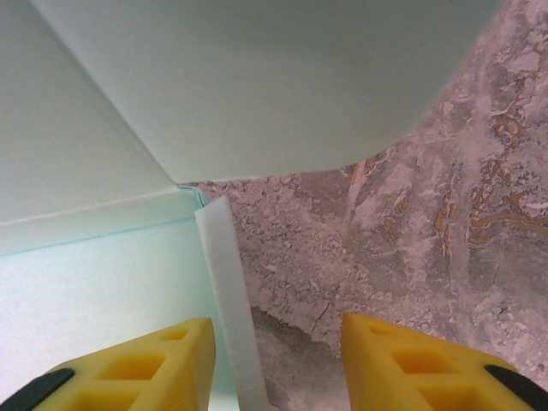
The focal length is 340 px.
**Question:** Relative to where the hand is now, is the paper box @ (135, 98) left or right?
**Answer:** left

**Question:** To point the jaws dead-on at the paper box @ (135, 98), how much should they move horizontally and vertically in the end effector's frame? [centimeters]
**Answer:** left 4.7 cm / up 5.7 cm

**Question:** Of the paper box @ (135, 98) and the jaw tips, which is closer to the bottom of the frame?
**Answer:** the jaw tips

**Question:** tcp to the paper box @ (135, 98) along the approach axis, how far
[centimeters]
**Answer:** 4.5 cm

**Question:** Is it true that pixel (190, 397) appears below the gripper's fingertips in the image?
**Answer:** yes

